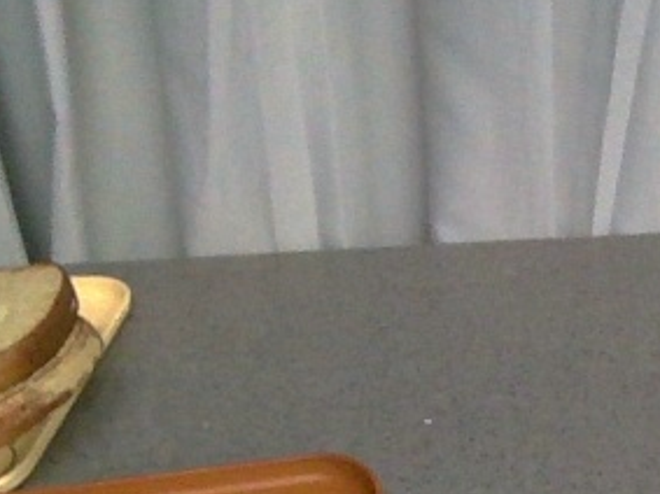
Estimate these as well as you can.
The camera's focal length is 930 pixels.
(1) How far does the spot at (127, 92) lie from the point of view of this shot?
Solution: ~68 centimetres
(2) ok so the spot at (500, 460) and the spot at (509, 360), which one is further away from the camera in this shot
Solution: The spot at (509, 360)
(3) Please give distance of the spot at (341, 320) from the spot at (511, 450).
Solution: ~18 centimetres
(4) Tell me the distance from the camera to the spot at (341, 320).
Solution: ~62 centimetres
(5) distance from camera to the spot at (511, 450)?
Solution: ~48 centimetres
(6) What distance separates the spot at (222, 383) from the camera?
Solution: ~56 centimetres
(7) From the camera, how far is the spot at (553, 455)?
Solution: ~47 centimetres
